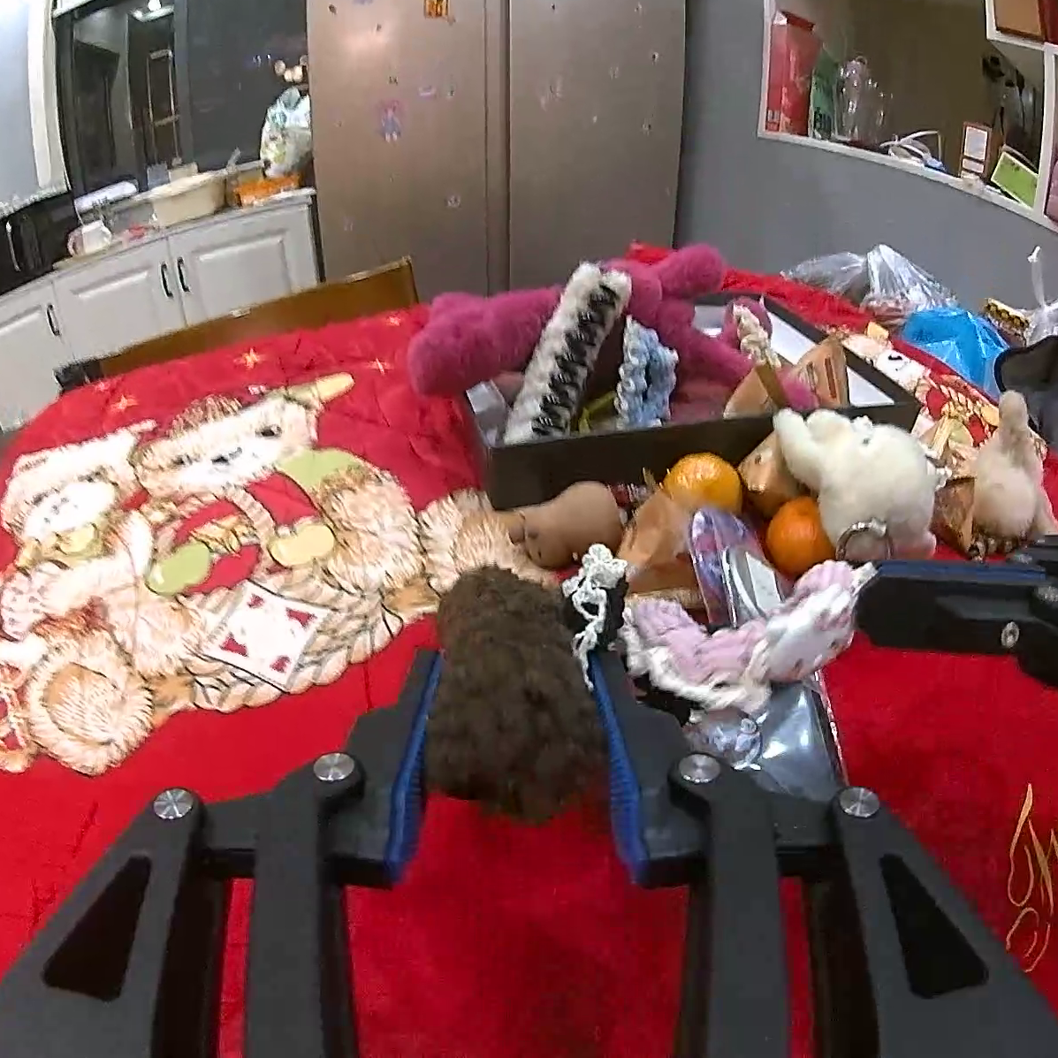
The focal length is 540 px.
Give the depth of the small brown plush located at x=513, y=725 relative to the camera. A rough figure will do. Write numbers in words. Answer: Nine centimetres.
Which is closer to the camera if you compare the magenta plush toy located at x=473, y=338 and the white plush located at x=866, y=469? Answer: The white plush.
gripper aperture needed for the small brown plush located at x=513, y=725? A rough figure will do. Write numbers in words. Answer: Three centimetres.
